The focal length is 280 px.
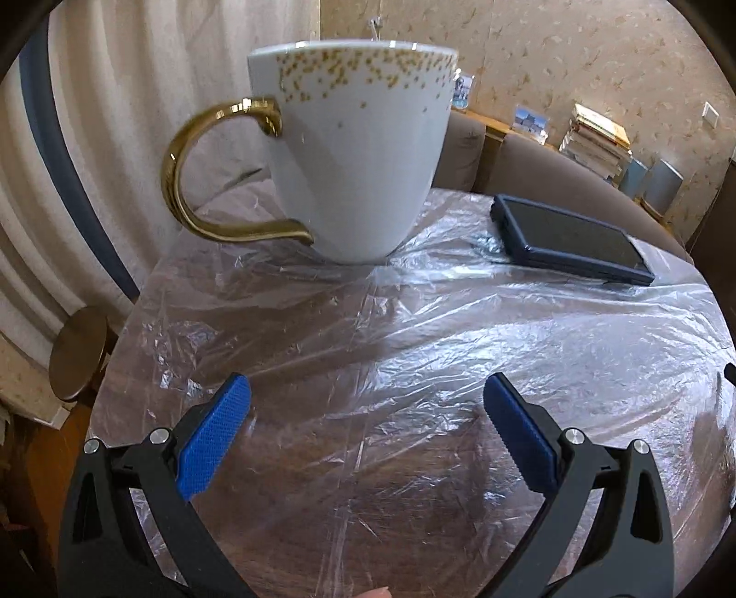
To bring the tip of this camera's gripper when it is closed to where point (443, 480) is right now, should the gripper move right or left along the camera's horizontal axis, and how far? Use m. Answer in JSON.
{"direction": "right", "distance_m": 0.031}

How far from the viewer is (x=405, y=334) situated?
133 millimetres

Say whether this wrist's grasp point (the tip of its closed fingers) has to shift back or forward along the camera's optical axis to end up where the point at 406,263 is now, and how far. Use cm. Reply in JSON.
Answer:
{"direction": "forward", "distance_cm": 2.8}

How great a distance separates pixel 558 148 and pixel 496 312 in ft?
3.84

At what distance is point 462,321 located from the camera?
138 millimetres

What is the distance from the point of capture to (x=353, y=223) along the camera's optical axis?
123 mm

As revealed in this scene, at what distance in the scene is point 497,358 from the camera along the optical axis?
12.6cm

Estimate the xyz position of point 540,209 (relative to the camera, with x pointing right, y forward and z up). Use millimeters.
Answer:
(137, 183, 71)

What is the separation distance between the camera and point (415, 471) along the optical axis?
0.10m

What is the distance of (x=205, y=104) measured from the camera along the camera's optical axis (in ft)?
2.48

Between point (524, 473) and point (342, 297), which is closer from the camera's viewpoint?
point (524, 473)

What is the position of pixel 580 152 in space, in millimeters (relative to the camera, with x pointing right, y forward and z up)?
(791, 710, 542)

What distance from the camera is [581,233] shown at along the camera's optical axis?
0.561 feet

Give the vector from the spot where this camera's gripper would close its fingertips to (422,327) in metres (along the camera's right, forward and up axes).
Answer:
(0.028, 0.004, 0.021)

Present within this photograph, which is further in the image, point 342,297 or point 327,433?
point 342,297

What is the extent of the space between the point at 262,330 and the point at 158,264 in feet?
0.34

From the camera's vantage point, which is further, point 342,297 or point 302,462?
point 342,297

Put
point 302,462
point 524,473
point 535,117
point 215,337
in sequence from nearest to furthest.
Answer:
point 524,473
point 302,462
point 215,337
point 535,117

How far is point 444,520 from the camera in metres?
0.08

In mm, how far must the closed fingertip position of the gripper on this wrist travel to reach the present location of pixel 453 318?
52

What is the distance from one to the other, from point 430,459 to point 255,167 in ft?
4.54

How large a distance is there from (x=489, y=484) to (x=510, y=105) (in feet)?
4.18

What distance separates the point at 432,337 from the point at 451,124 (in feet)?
3.25

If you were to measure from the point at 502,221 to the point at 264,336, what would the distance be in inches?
6.74

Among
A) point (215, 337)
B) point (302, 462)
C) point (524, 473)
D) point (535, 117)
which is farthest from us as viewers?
point (535, 117)

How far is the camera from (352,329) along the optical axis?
133mm

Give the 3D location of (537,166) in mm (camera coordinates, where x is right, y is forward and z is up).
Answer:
(576, 743, 448)
